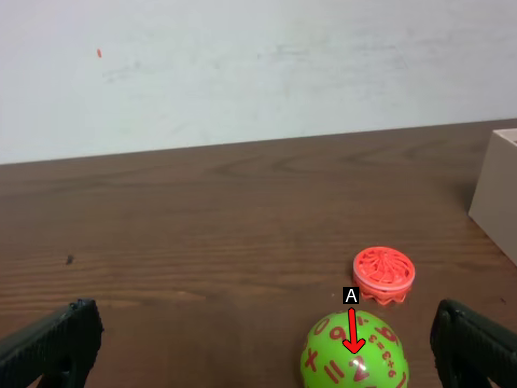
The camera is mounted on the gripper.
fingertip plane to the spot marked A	69 mm
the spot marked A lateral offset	Right 55 mm
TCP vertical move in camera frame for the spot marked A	Down
